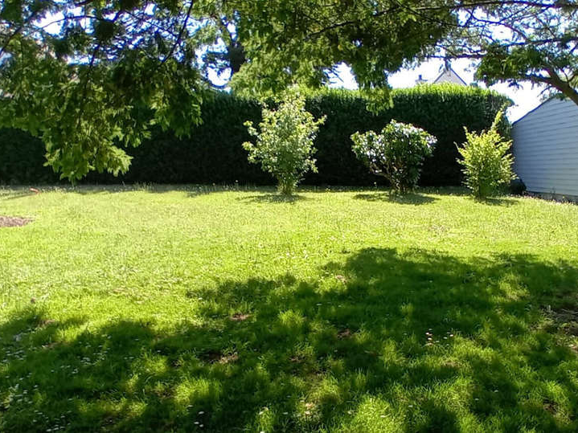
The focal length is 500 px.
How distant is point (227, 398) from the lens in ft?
9.78

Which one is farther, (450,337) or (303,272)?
(303,272)

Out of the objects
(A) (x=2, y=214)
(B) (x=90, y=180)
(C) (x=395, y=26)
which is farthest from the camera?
(B) (x=90, y=180)

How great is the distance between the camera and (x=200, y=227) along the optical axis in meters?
8.43

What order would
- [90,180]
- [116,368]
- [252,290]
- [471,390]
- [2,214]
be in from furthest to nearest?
[90,180]
[2,214]
[252,290]
[116,368]
[471,390]

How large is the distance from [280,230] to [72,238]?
120 inches

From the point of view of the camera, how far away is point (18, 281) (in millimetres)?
5629

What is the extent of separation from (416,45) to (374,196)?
7263 mm

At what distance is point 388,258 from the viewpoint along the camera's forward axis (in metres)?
6.17

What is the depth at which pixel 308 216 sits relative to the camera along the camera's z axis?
376 inches

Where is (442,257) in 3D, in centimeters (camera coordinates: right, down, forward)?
(197, 52, 622)

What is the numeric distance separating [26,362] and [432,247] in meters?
4.99

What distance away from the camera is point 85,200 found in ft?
40.5

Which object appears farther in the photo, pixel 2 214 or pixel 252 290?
pixel 2 214

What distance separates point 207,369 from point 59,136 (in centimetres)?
227

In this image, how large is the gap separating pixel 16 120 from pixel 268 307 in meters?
2.47

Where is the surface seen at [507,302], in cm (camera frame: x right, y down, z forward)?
(202, 80, 444)

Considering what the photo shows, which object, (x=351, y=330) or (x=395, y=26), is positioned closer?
(x=351, y=330)

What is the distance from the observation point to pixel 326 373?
10.5 ft

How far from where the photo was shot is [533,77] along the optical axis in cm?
470

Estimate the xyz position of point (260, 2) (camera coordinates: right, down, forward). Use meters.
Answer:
(-0.29, -2.28, 5.41)

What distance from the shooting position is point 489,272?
542 cm

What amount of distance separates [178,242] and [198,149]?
9.13 metres
